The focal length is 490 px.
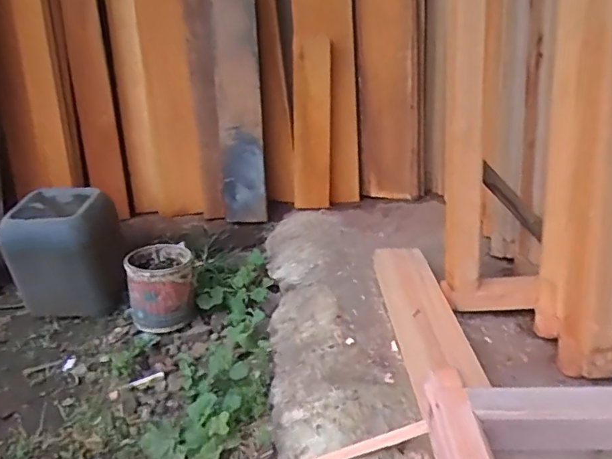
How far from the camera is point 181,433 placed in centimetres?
100.0

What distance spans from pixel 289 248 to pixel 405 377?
2.185 feet

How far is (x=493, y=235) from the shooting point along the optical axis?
4.615 ft

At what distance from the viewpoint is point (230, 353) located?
1.232 metres

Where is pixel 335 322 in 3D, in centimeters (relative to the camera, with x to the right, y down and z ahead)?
(6.9, 22.0, 114.6)

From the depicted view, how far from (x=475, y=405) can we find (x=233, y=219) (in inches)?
46.51

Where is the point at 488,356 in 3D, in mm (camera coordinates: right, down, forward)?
(382, 265, 1027)

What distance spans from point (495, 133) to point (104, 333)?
1.231m

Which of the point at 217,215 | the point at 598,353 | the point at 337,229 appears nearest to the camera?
the point at 598,353

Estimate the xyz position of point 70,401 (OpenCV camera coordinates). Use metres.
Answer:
(-0.553, 0.404, 1.124)

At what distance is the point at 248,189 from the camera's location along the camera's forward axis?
168.8 cm

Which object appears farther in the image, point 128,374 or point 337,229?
point 337,229

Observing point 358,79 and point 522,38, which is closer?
point 522,38

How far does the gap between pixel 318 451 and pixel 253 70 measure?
1269 mm

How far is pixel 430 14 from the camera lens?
163.6 cm

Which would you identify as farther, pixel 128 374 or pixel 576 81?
pixel 128 374

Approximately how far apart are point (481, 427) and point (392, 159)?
49.39 inches

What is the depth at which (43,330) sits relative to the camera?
133.7 centimetres

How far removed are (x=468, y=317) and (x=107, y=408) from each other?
0.851 meters

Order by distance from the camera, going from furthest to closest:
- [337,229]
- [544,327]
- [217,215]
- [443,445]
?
[217,215]
[337,229]
[544,327]
[443,445]

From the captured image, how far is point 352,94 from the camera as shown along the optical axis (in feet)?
5.736

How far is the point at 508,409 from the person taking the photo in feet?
2.244

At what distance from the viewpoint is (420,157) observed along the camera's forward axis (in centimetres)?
179.9
